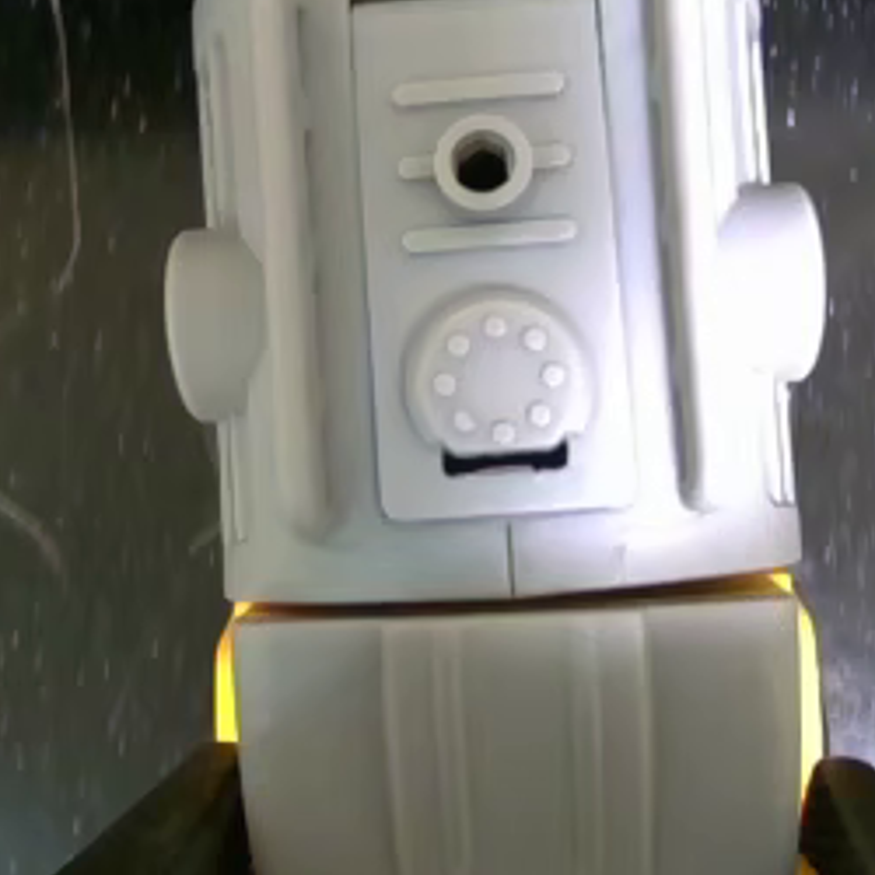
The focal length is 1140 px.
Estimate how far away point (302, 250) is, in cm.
7.9
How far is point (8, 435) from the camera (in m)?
0.149
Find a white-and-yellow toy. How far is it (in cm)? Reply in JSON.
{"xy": [495, 306], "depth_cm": 7.5}
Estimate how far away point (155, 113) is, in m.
0.151
